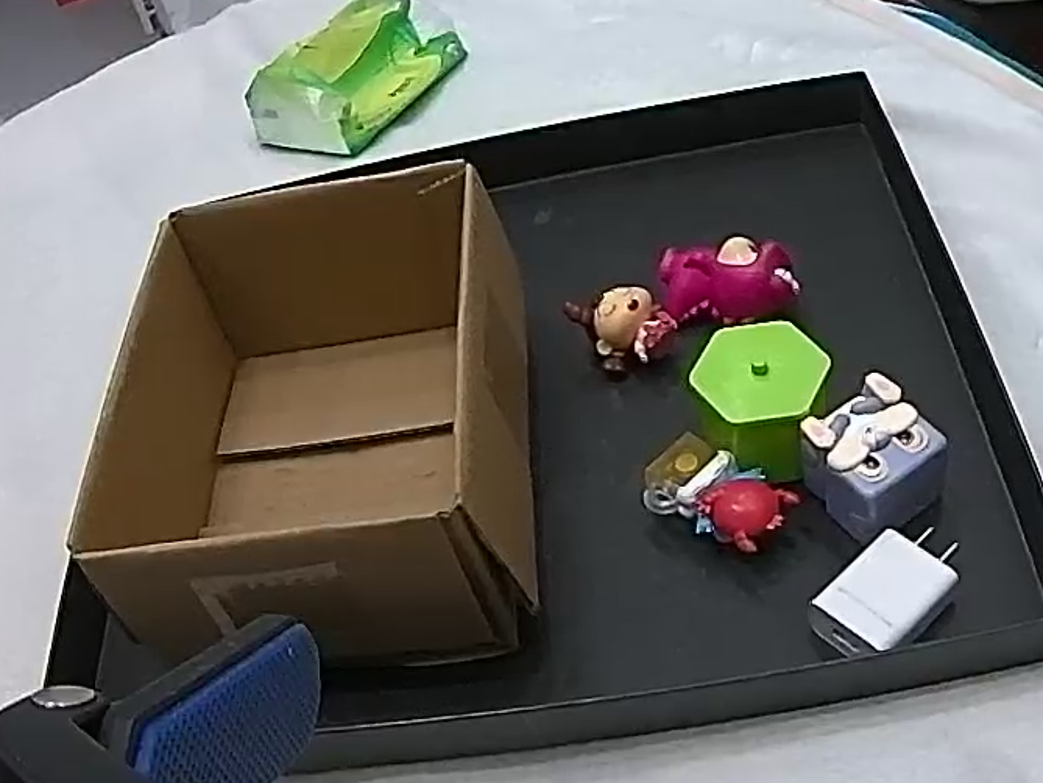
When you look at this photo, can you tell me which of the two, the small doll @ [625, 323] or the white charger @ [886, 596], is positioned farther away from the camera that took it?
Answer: The small doll
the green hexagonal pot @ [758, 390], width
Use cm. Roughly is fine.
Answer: Approx. 5 cm
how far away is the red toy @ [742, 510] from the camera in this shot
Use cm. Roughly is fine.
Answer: Approx. 43 cm
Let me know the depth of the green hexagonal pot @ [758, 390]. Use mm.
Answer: Approx. 439 mm
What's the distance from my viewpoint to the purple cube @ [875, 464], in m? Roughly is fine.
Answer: Approx. 0.42 m
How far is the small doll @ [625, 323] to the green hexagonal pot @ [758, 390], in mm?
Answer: Approx. 86 mm
